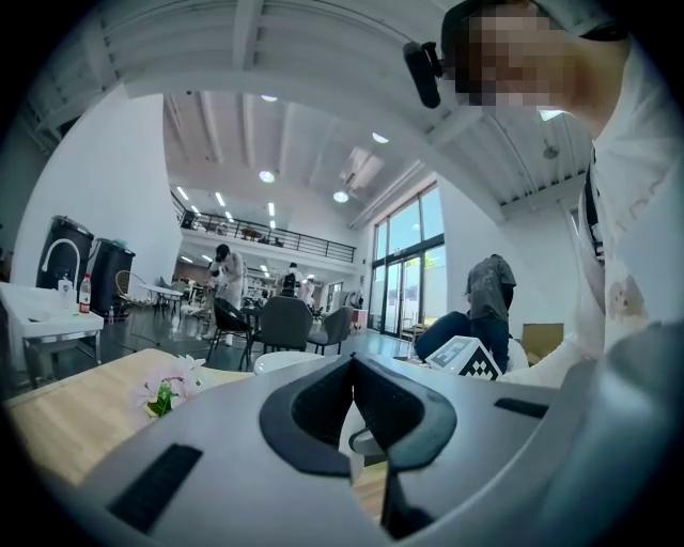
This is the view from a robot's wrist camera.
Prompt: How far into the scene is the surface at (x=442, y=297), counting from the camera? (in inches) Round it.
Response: 135 in.

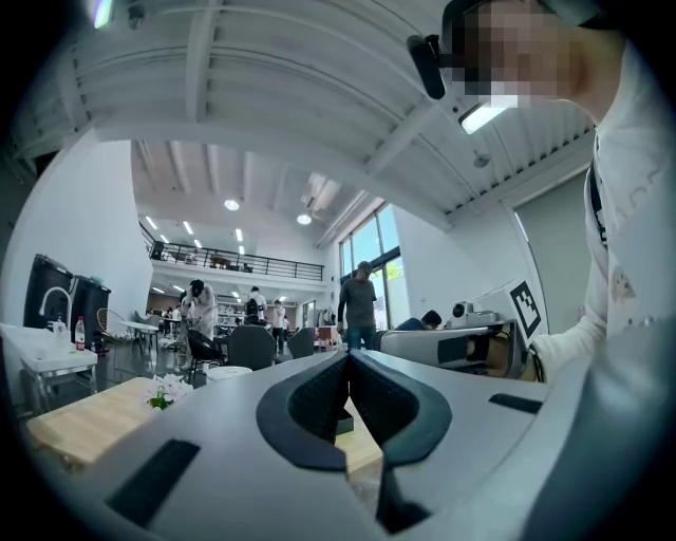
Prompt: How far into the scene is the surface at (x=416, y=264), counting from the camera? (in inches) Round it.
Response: 131 in.

